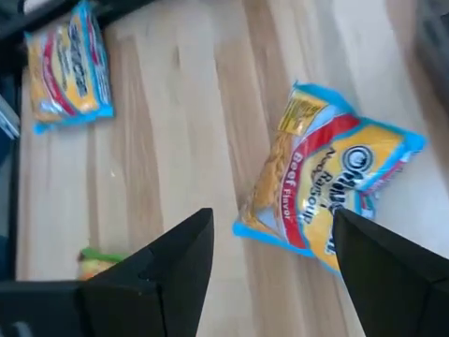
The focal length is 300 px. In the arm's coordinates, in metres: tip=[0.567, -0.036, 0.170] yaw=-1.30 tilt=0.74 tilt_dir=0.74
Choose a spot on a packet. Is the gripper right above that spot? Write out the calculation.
Packet: at (327, 200)
Where the gripper would land: (334, 243)
Gap right in the image ≈ 0.003 m
Gap up in the image ≈ 0.028 m
Image right, in the arm's axes = (cos(yaw), sin(yaw)) = (cos(-1.30), sin(-1.30)) = (0.267, -0.964)
Image up, in the arm's axes = (-sin(yaw), cos(yaw)) = (0.964, 0.267)
Move = gap right × image right + gap up × image up = 0.003 × (0.267, -0.964) + 0.028 × (0.964, 0.267) = (0.028, 0.005) m
New position = tip + move = (0.567, -0.036) + (0.028, 0.005) = (0.595, -0.031) m
Length of the move = √(0.028² + 0.005²) = 0.028 m
Lined up (within 0.02 m)? 0.028 ≥ 0.02, so no
